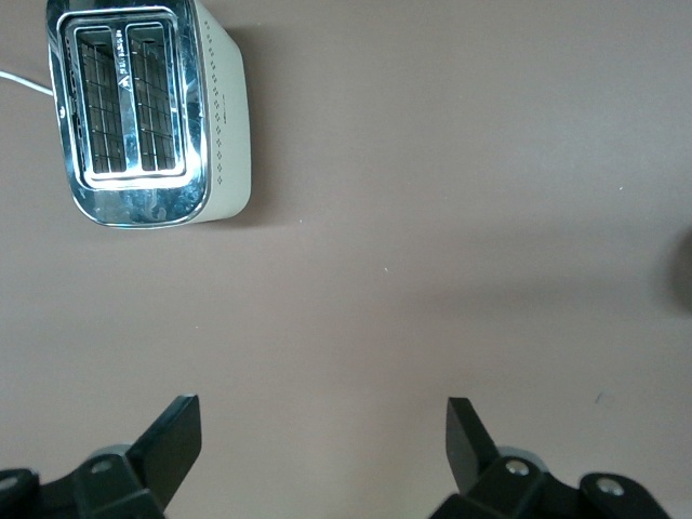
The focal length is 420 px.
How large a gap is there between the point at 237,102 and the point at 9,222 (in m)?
0.41

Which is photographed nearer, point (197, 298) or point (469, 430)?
point (469, 430)

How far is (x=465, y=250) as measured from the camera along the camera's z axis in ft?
1.95

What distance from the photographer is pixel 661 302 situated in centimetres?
59.3

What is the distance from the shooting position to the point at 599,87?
1.820 feet

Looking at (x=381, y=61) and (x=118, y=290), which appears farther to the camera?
(x=118, y=290)

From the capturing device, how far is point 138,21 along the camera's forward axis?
0.41 metres

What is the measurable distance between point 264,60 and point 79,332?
0.49 m

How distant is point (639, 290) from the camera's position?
59.2 centimetres

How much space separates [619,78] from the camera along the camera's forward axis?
552 millimetres

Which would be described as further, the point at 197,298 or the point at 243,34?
the point at 197,298

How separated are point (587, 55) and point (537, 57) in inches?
2.55

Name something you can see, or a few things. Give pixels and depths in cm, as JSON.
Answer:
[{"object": "toaster", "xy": [147, 114], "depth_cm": 44.1}]

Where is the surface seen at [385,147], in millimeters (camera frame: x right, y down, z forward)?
(50, -161, 578)

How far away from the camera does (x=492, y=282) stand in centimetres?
59.9

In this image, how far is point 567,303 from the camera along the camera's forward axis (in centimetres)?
59.9

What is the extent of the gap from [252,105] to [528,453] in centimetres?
65.2

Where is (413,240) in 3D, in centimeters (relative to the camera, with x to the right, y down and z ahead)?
(9.1, -3.3, 59.5)
